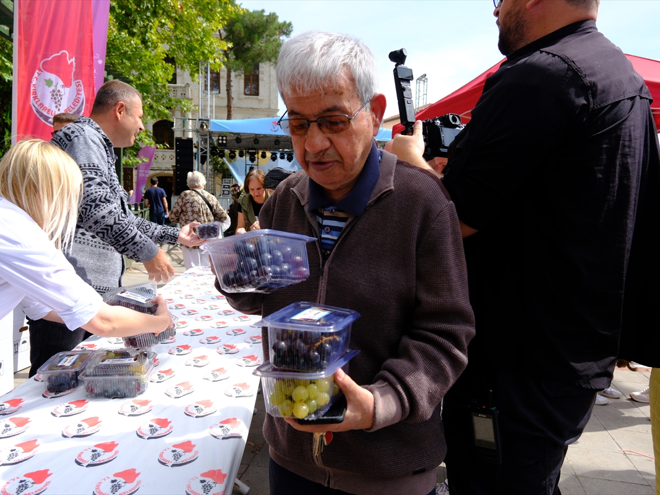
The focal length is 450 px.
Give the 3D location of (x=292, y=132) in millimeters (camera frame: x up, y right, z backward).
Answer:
(277, -91, -1088)

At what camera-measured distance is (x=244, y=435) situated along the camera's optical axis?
1.66m

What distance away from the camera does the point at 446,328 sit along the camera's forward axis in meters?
0.98

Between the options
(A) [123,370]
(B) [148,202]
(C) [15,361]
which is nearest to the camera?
(A) [123,370]

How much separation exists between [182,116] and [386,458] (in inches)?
1147

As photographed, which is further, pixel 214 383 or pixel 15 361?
pixel 15 361

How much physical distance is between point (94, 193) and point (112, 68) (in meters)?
6.72

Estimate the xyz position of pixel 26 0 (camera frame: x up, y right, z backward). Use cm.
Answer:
(232, -285, -421)

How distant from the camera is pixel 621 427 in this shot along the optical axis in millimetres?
3676

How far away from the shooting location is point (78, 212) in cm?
245

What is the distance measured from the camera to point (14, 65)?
13.7 feet

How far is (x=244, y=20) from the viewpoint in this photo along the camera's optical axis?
27.5 metres

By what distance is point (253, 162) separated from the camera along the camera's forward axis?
14122 millimetres

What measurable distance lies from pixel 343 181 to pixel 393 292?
293 mm

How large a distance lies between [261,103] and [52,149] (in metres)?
32.1

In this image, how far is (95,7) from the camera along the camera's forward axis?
5.59m

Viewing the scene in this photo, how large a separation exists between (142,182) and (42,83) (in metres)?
12.3

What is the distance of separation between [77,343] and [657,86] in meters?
5.20

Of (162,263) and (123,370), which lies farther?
(162,263)

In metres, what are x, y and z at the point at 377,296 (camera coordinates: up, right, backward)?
(-0.11, 0.11, -1.05)

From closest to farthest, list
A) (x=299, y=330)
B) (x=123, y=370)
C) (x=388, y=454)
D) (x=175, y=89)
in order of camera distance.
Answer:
1. (x=299, y=330)
2. (x=388, y=454)
3. (x=123, y=370)
4. (x=175, y=89)

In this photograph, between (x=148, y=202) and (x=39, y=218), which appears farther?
(x=148, y=202)

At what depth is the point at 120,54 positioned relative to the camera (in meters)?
9.75
